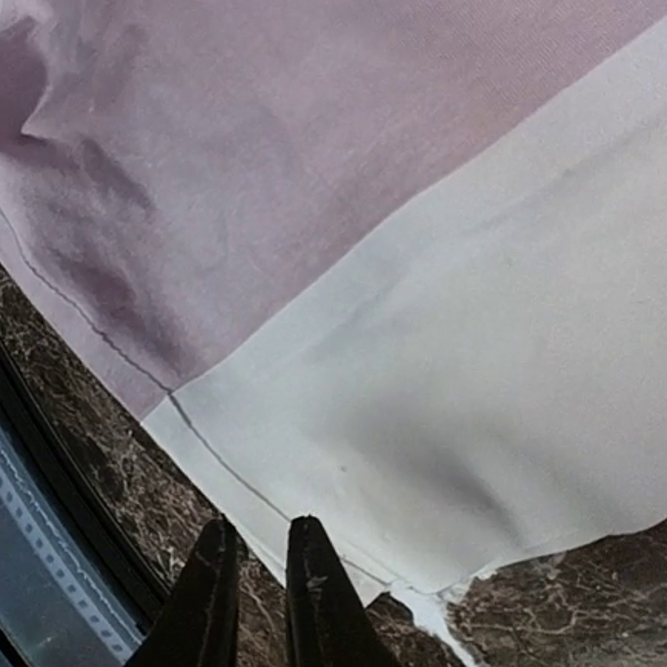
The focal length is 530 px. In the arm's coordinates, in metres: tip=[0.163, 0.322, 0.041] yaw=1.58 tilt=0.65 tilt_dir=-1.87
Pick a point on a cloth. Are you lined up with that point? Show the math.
Cloth: pixel (388, 212)
Going straight down, the gripper lands at: (342, 487)
Offset right in the picture ≈ 0.009 m
Offset up in the picture ≈ 0.065 m
Picture right, in the arm's axes = (cos(yaw), sin(yaw)) = (cos(1.58), sin(1.58)) = (-0.009, 1.000)
Picture up, in the arm's axes = (-sin(yaw), cos(yaw)) = (-1.000, -0.009)
Move = offset right * picture right + offset up * picture up = 0.009 * (-0.009, 1.000) + 0.065 * (-1.000, -0.009) = (-0.065, 0.008) m
Goal = tip + move = (0.163, 0.322) + (-0.065, 0.008) = (0.098, 0.330) m
Distance to move = sqrt((-0.065)^2 + 0.008^2) = 0.065 m
Lined up (within 0.02 m)? 0.065 >= 0.02, so no
